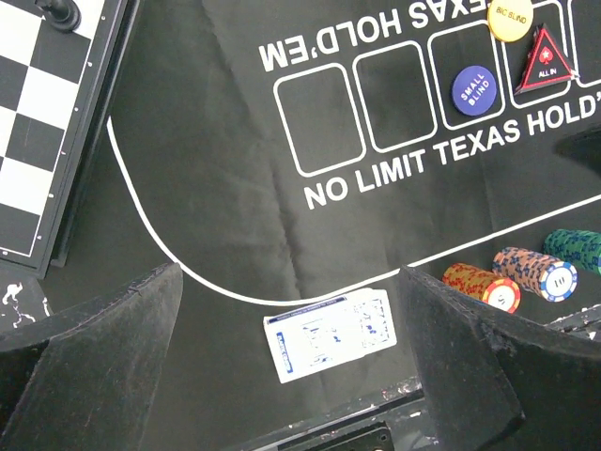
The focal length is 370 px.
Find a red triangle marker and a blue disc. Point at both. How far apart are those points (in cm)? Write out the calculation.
Red triangle marker: pixel (549, 66), depth ≈ 37.2 cm
Blue disc: pixel (474, 85), depth ≈ 36.5 cm
Offset across the image ≈ 8.4 cm
Depth offset = 37.2 - 36.5 = 0.7 cm
Total distance = sqrt(offset across the image^2 + depth offset^2) = sqrt(8.4^2 + 0.7^2) = 8.4 cm
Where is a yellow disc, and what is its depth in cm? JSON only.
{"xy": [510, 16], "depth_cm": 35.8}
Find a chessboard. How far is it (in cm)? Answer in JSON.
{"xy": [57, 74], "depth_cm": 27.5}
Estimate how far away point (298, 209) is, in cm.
36.3
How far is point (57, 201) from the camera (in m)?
0.29
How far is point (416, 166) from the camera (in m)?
0.38
